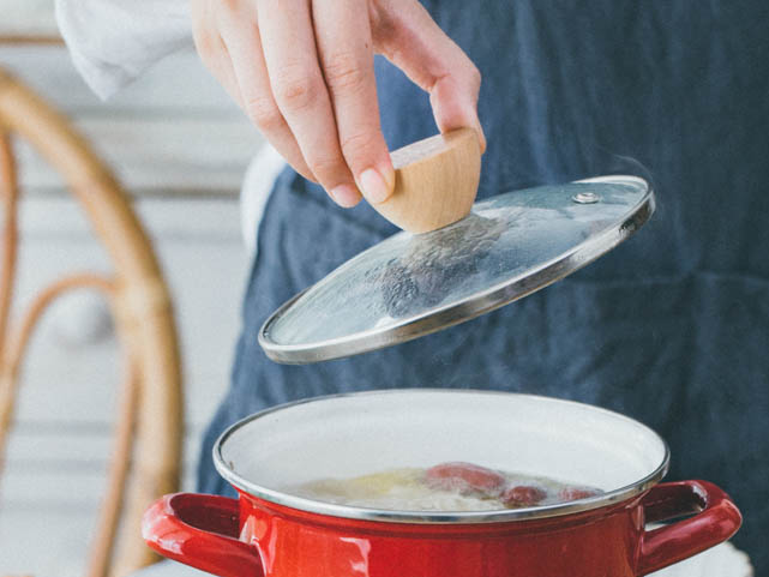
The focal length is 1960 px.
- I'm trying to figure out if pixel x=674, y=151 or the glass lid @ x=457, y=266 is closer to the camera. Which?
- the glass lid @ x=457, y=266
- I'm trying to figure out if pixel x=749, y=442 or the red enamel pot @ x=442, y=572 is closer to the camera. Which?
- the red enamel pot @ x=442, y=572
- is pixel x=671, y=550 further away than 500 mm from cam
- yep
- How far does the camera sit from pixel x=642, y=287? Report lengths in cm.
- about 124.3 cm
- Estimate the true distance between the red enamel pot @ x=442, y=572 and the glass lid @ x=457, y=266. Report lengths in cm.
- about 12.7 cm
